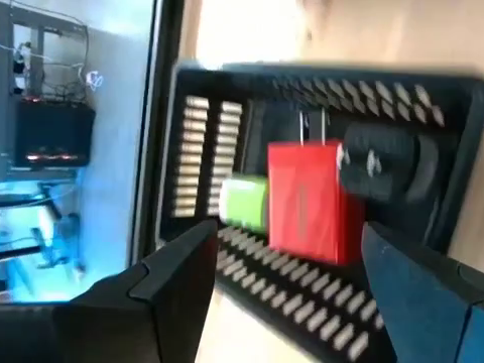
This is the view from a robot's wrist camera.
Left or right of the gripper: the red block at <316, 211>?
right
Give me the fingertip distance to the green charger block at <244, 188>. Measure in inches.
3.2
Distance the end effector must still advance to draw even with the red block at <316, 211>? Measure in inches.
1.6
